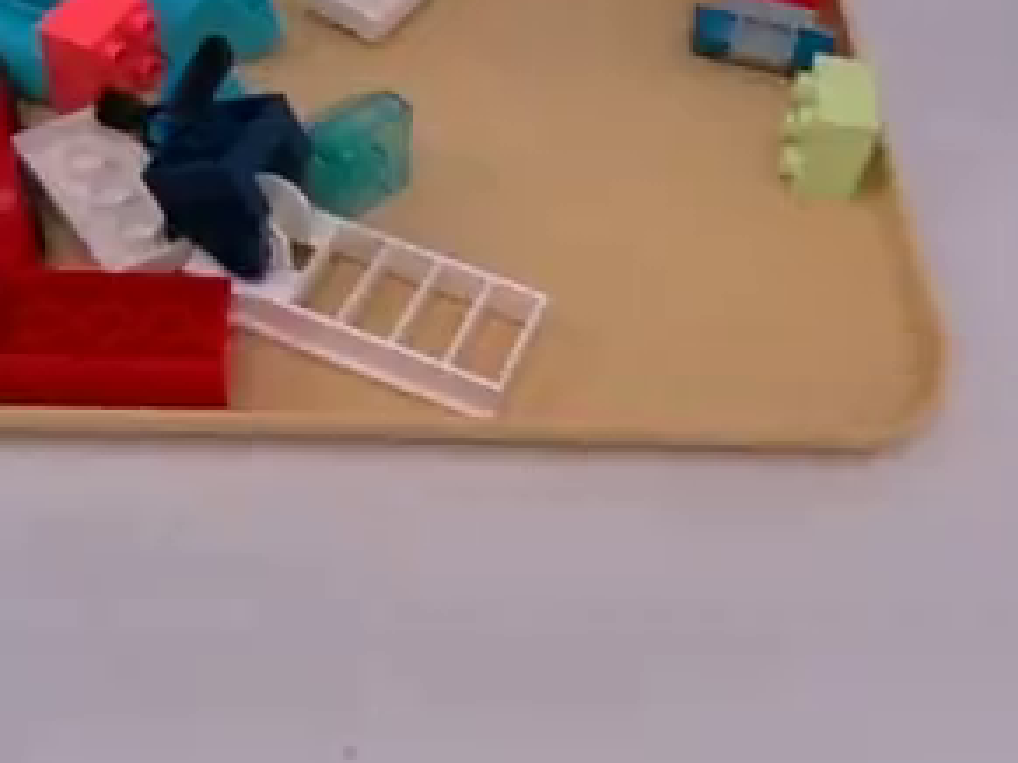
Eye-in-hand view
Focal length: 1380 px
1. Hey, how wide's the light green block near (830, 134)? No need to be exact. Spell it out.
Three centimetres.
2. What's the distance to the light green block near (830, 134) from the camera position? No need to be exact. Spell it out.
Forty-two centimetres.
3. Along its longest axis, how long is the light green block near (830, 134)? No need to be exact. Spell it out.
Four centimetres.
